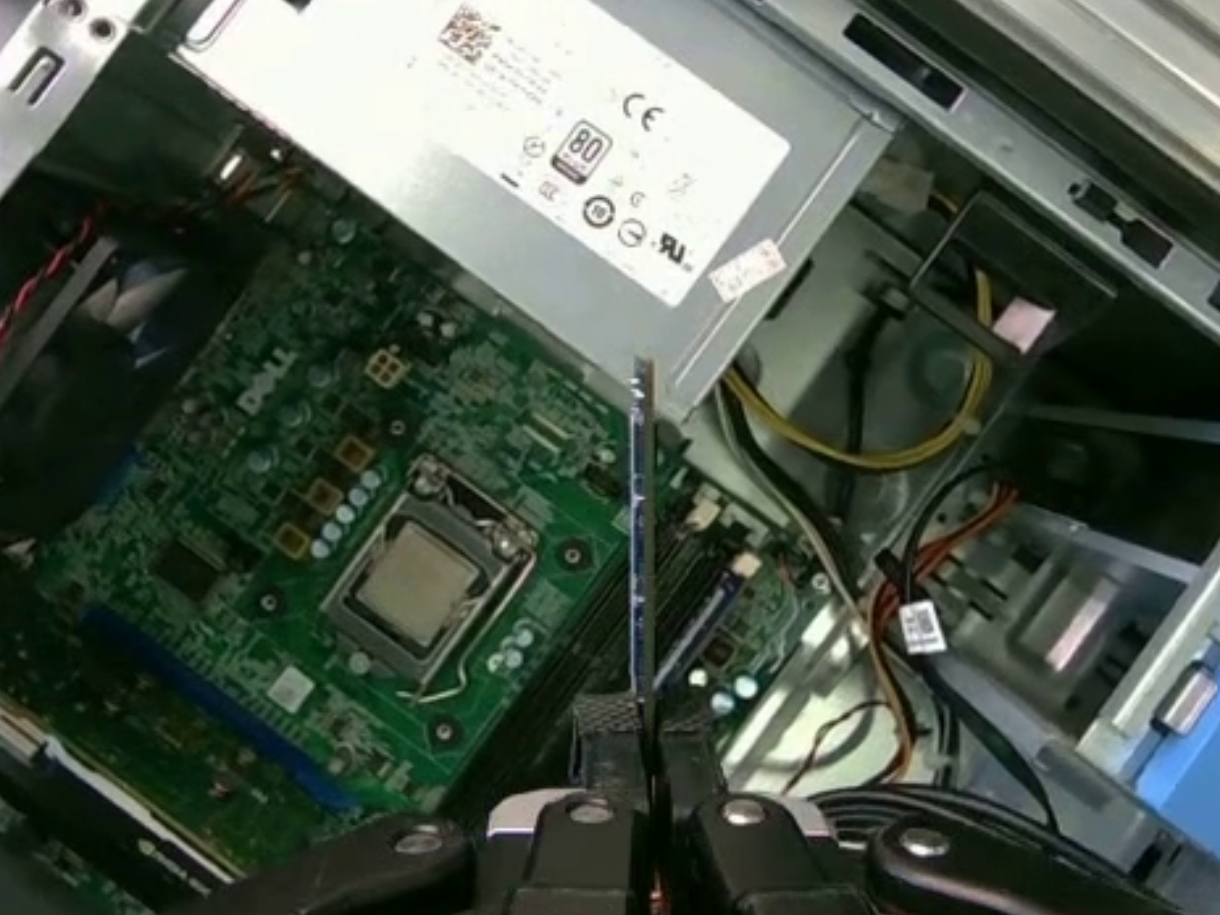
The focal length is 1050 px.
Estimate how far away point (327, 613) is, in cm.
35.5
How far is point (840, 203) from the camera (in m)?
0.220
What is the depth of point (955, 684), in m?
0.275
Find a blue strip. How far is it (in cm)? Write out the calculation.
Pixel: (117, 629)
Opposite edges: (90, 611), (352, 808)
Span in pixels = √((352 - 90)² + (808 - 611)²) = 328 px
Physical span ≈ 11.1 cm
Distance = focal length × physical span / span in pixels = 1050 × 11.1 / 328 = 35.5 cm
